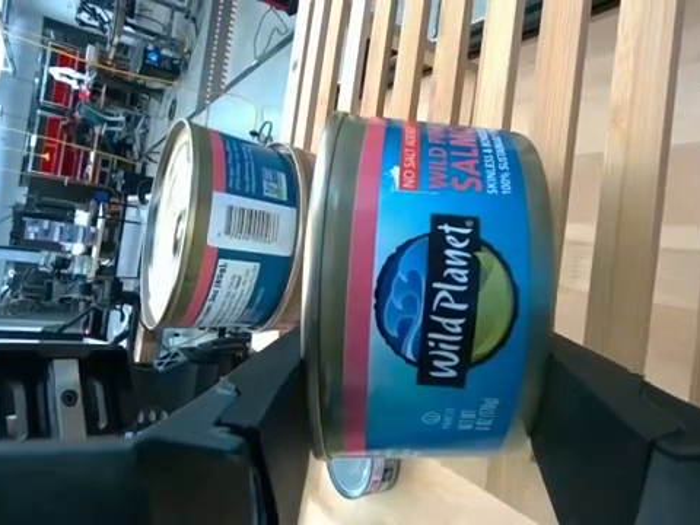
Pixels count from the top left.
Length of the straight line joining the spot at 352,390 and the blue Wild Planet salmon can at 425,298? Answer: Roughly 0.8 inches in a straight line.
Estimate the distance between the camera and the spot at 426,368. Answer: 3.2 inches or so.
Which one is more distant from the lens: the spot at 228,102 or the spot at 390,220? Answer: The spot at 228,102 is further.
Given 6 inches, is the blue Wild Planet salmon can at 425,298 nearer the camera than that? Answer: yes
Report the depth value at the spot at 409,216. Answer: 3.2 inches or so.
